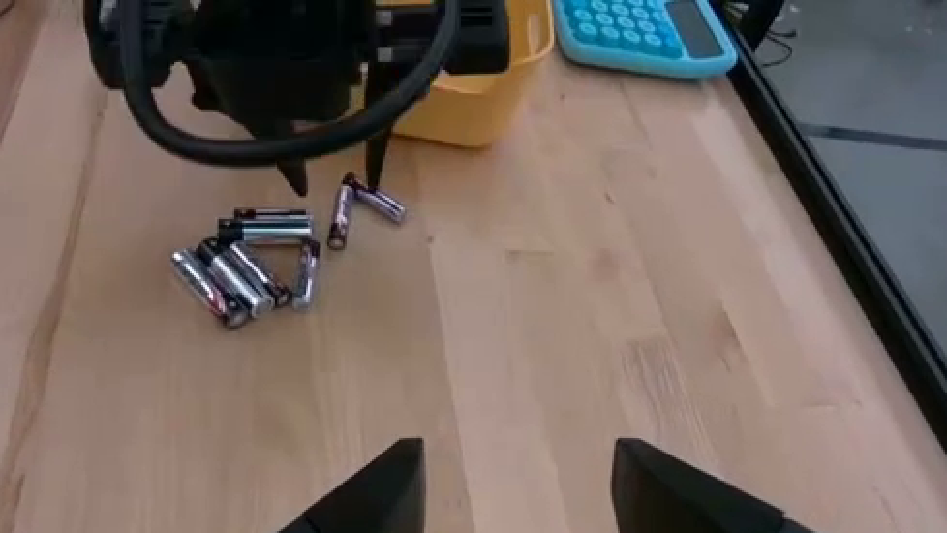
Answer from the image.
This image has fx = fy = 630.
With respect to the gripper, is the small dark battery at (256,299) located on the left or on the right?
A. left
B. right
A. left
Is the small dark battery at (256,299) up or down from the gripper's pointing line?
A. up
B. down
B. down
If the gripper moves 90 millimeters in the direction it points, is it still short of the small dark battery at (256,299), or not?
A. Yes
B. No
A. Yes
